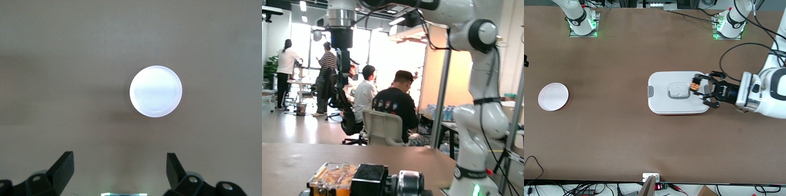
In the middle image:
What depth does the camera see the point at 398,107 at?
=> 2.57 m
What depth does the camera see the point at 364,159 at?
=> 1.36 m
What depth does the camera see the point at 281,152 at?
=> 1.29 m
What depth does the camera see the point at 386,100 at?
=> 2.62 m
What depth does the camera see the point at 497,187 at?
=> 1.00 m
